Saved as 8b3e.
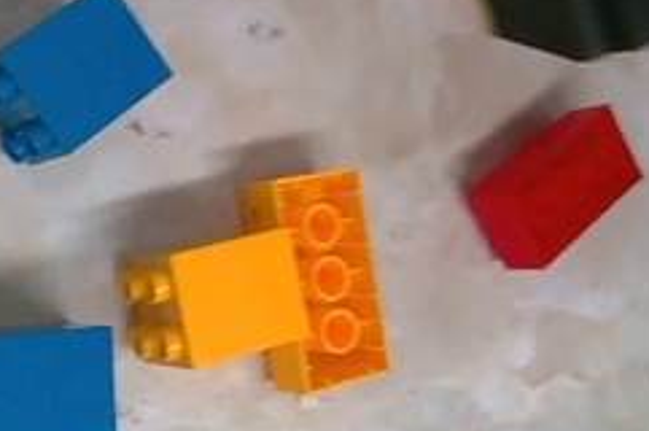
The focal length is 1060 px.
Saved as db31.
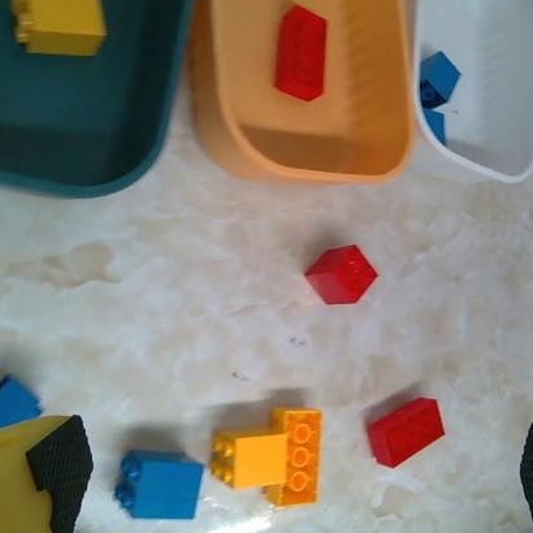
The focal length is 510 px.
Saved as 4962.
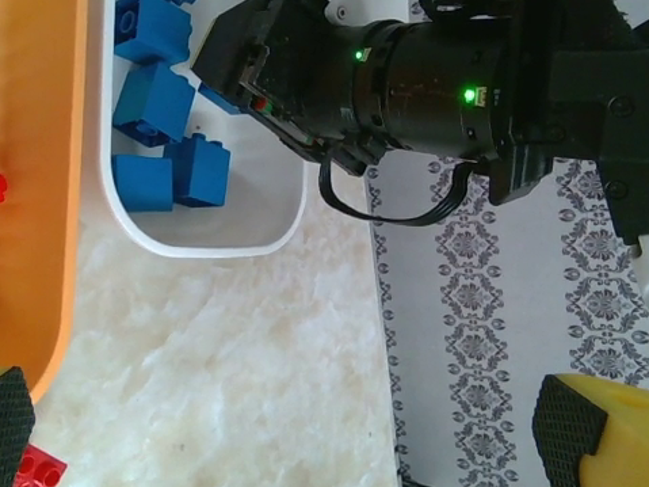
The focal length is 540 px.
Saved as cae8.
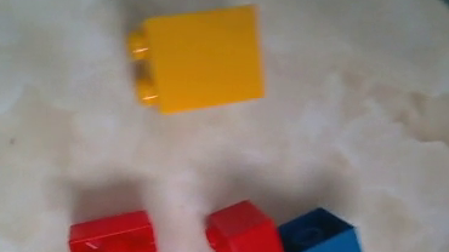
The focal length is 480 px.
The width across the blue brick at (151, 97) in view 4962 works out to 42 mm.
